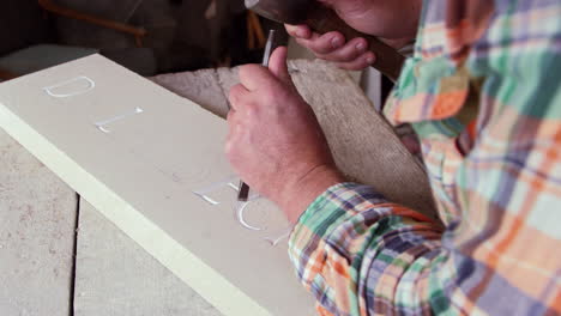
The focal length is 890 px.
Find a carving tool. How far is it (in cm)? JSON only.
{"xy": [265, 64], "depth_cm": 88.9}
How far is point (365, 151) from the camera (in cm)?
103.8
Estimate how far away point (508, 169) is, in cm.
58.5
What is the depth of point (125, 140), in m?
0.991
